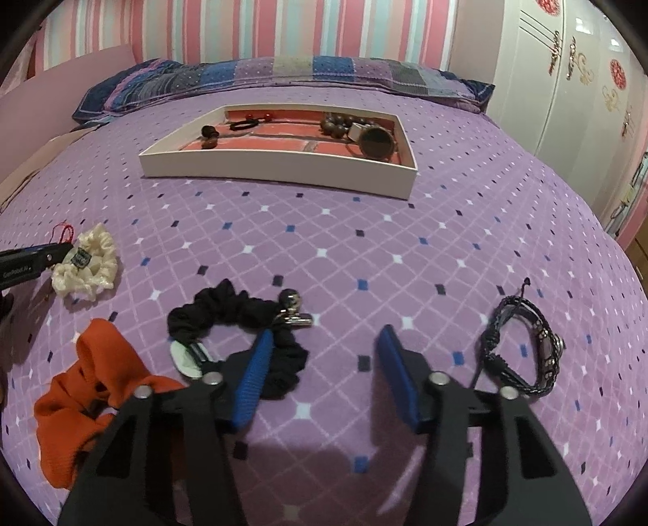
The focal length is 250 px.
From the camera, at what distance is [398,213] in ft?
0.700

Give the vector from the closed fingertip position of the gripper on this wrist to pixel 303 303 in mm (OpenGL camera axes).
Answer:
(-13, 15, -12)

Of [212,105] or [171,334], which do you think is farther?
[212,105]

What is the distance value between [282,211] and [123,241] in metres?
0.151

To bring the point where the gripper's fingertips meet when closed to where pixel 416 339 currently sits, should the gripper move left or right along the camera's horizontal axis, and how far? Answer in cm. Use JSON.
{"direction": "right", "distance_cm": 4.8}

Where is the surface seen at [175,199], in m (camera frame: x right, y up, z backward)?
(-0.154, 0.069, -0.219)

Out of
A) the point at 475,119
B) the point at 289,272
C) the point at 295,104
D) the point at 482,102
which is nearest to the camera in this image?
the point at 289,272

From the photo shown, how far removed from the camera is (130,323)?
0.388ft

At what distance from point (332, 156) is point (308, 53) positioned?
5.090 ft

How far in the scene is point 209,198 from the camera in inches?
8.60

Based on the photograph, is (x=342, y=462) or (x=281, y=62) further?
(x=281, y=62)

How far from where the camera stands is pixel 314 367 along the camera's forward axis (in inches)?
4.47

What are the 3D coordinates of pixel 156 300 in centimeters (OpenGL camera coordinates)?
(-10.9, -2.3, -13.3)

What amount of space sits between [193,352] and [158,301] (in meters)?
0.055

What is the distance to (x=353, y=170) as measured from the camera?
0.219m

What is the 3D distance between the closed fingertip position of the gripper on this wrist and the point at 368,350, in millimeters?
24

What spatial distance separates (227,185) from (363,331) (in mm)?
200

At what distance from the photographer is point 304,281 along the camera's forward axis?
15.3 centimetres

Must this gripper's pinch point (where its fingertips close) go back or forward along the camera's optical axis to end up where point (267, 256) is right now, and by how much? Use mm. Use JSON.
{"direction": "forward", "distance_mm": 39}

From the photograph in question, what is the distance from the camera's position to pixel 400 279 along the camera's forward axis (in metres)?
0.157

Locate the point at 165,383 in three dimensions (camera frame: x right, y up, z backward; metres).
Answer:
(-0.069, -0.051, -0.084)

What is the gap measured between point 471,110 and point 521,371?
1184mm

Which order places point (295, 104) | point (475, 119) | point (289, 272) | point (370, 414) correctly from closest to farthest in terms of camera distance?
point (370, 414), point (289, 272), point (295, 104), point (475, 119)

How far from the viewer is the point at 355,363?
4.55 inches

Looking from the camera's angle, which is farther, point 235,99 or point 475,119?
point 475,119

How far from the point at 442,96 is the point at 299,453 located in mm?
1211

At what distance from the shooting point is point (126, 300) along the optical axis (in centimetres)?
12.9
